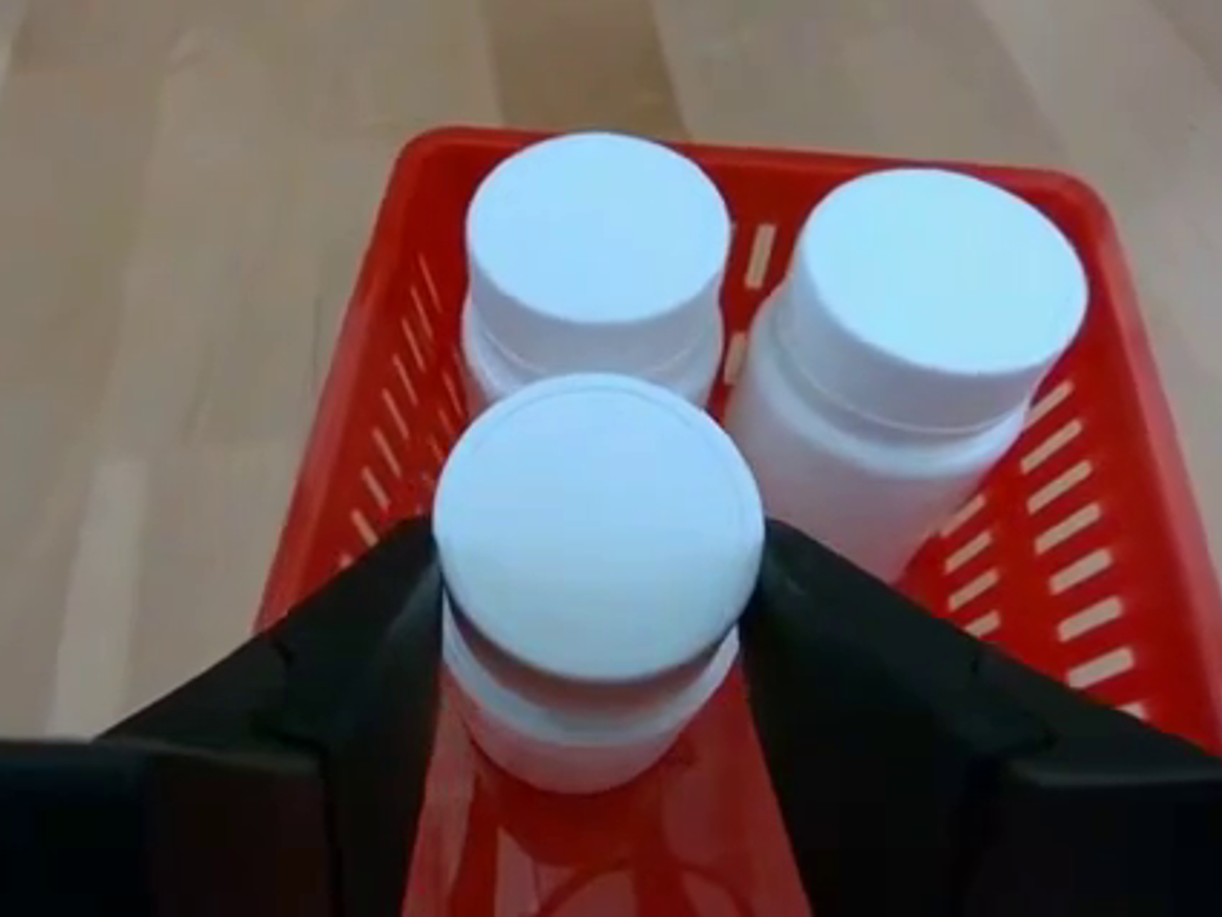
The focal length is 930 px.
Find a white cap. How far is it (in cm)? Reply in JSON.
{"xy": [596, 501], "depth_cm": 10.6}
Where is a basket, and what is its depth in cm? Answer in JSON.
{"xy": [1068, 567], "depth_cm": 12.9}
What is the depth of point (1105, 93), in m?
0.245
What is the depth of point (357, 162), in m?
0.245
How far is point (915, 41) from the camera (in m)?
0.261
